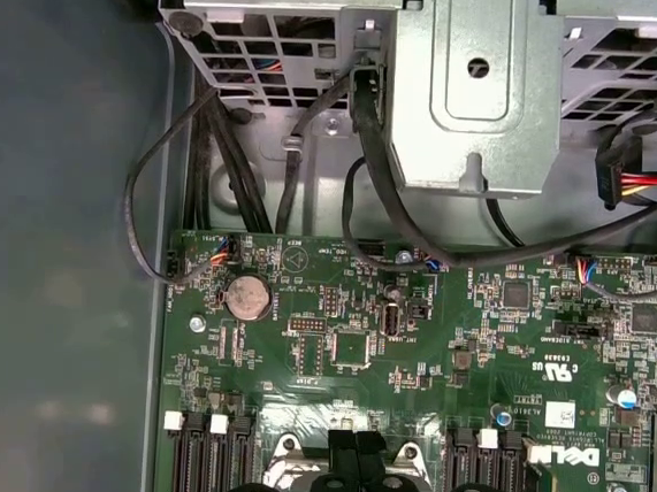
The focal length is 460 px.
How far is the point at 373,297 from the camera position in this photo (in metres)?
0.21

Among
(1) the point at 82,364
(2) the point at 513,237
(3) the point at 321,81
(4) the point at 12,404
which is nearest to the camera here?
(4) the point at 12,404

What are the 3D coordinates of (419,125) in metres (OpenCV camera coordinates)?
(0.026, -0.034, 0.132)

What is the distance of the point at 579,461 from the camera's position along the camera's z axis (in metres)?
0.20

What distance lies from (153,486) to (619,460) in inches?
8.41

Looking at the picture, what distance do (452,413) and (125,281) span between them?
0.15 m

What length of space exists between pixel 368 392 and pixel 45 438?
0.13 meters

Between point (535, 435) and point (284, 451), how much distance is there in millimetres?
115

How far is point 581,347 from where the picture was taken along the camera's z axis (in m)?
0.21

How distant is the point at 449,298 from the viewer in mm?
210

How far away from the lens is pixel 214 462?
0.671ft

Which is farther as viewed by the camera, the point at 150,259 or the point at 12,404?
the point at 150,259

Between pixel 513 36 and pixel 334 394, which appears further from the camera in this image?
pixel 334 394

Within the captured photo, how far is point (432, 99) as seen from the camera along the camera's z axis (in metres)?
0.13

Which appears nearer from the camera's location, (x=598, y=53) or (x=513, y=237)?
(x=598, y=53)

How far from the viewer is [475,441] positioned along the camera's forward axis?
0.20 m

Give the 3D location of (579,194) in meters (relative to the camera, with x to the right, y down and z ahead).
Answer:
(0.123, -0.025, 0.224)

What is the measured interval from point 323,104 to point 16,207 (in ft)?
0.42

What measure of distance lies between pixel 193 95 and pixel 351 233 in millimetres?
101

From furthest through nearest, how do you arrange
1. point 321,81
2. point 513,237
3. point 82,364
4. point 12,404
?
point 513,237 → point 321,81 → point 82,364 → point 12,404

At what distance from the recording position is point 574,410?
0.672ft

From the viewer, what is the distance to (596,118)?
21.6cm

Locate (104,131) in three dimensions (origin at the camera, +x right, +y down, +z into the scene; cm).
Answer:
(-7.8, -4.0, 15.7)
